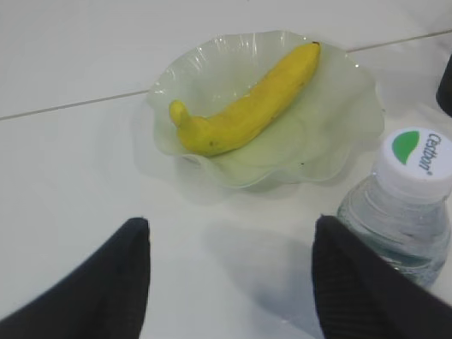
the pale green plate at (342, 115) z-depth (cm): 42
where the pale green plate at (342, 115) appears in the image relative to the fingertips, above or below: above
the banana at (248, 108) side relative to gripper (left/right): right
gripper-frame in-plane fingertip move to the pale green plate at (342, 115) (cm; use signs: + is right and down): [11, 5]
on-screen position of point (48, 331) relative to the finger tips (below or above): below
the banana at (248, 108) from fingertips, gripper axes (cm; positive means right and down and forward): [2, 5, 30]
